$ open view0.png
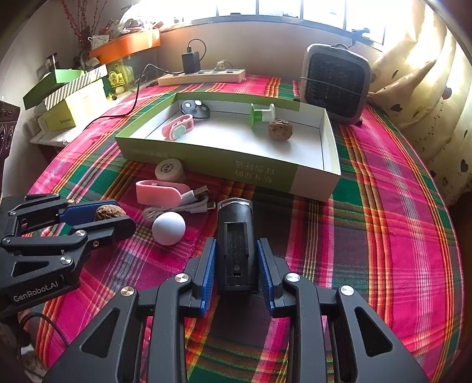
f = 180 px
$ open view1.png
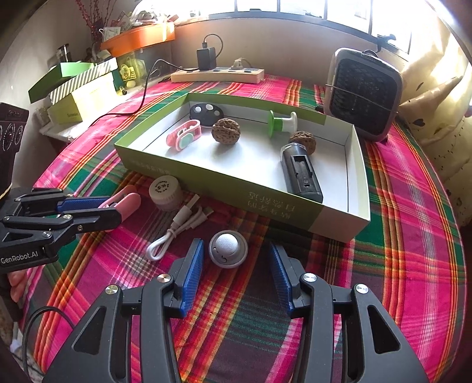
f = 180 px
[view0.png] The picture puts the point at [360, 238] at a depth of 128 mm.
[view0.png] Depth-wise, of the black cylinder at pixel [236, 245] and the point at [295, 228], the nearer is the black cylinder at pixel [236, 245].
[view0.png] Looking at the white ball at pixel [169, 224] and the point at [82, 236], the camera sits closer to the point at [82, 236].
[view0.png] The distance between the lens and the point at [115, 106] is 362 mm.
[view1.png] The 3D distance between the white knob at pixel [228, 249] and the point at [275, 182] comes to 88 mm.
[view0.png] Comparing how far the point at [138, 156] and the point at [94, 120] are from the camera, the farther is the point at [94, 120].
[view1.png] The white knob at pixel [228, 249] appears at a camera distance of 101 mm.
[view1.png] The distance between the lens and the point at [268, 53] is 418 mm.
